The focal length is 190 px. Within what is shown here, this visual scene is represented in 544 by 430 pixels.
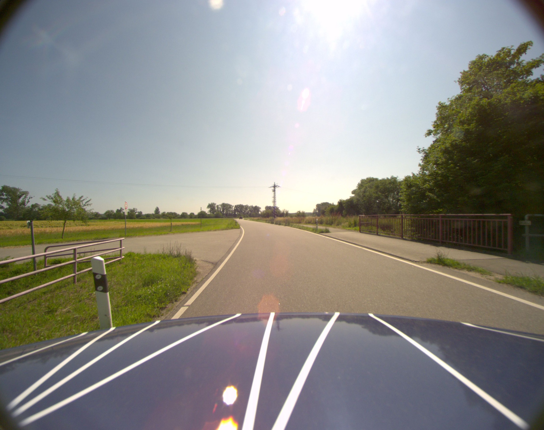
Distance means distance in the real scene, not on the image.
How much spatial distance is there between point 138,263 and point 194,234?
428 inches

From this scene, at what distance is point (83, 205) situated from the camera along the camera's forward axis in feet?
60.6

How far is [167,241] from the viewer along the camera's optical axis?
1372 cm

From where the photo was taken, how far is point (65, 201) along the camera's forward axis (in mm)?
16979

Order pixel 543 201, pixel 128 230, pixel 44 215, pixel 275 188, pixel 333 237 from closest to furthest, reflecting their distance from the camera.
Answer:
1. pixel 543 201
2. pixel 333 237
3. pixel 44 215
4. pixel 128 230
5. pixel 275 188

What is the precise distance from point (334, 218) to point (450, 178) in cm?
1596

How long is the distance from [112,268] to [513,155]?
15.8 m

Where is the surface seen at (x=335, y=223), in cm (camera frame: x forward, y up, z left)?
(2191, -67, -721)

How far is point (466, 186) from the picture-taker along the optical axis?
26.4 feet

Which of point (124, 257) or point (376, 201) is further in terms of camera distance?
point (376, 201)

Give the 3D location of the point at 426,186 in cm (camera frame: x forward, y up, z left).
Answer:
(952, 152, -766)

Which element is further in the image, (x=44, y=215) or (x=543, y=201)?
(x=44, y=215)

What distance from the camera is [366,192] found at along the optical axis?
58.0 m

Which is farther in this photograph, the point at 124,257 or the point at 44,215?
the point at 44,215

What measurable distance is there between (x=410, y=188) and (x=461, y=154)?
237cm

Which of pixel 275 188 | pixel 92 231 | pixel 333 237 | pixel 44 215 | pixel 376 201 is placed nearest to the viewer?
pixel 333 237

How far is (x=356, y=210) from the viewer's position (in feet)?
210

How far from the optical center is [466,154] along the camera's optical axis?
26.8ft

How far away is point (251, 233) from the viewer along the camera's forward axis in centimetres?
1775

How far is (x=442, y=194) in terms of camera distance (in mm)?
9015

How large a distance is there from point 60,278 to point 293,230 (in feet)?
50.7

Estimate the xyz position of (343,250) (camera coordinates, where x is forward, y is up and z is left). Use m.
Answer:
(8.25, -1.42, -3.04)

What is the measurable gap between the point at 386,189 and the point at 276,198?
37.8 metres
